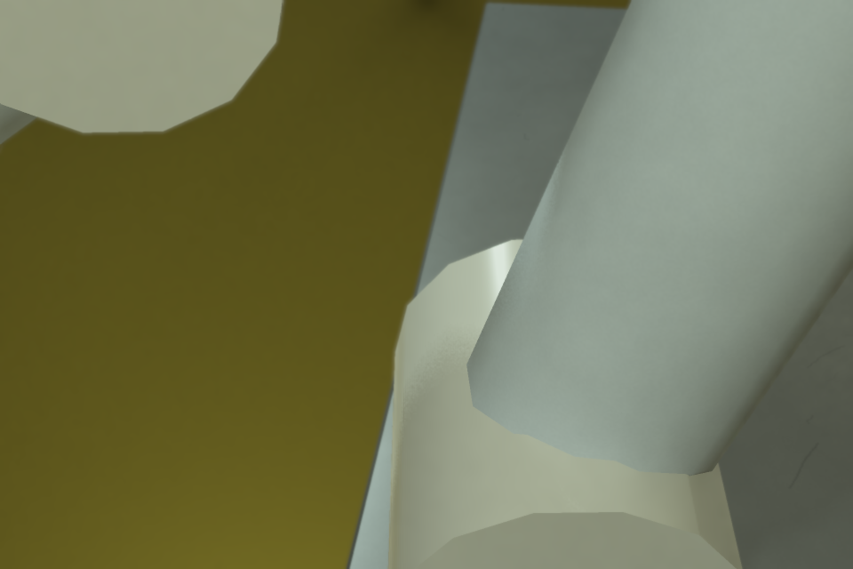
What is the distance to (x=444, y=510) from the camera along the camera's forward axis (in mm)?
290

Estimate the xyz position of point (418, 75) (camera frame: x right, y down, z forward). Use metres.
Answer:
(-0.015, -0.402, 2.372)

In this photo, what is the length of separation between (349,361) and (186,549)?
37.9cm

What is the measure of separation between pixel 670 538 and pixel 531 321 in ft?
0.192

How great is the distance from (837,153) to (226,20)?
0.139 metres

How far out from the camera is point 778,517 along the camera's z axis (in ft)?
1.703

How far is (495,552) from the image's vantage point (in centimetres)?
28.4

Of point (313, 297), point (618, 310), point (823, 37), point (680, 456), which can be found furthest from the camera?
point (313, 297)

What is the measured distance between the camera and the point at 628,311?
0.855ft

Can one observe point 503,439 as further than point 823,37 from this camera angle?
Yes

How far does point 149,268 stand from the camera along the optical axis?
1964mm

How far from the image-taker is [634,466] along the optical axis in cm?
28.6

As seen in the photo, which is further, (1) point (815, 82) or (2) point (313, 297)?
(2) point (313, 297)

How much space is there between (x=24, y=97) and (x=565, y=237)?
0.135m

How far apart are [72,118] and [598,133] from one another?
0.130 metres

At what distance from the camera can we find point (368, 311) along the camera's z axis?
1869 mm

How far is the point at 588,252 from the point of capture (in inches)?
10.33

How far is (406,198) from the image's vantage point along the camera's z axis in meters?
2.079

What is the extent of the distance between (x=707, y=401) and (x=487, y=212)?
0.415 metres

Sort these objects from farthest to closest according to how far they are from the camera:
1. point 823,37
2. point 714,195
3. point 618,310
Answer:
1. point 618,310
2. point 714,195
3. point 823,37

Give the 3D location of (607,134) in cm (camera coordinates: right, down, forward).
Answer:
(3.7, -3.1, 25.2)

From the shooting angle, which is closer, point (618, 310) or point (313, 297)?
point (618, 310)

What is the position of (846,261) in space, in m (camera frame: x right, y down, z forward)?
(0.087, -0.005, 0.257)
